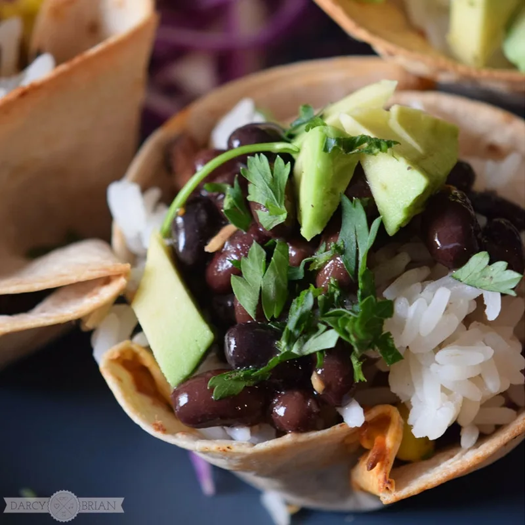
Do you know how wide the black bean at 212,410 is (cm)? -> Approx. 0.8 cm
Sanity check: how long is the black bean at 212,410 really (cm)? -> Approx. 1.3 cm
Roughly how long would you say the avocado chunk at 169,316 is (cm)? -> Approx. 2.1 cm
